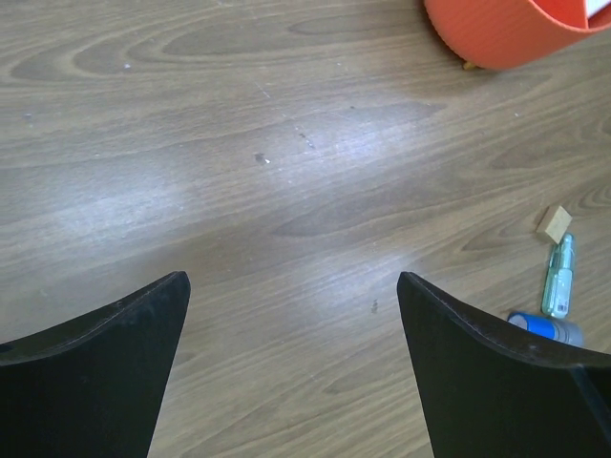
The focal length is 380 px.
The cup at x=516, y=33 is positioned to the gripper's right.
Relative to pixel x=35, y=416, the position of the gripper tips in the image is higher.
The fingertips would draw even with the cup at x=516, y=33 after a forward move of 19.9 centimeters.
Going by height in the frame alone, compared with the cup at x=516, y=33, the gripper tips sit lower.
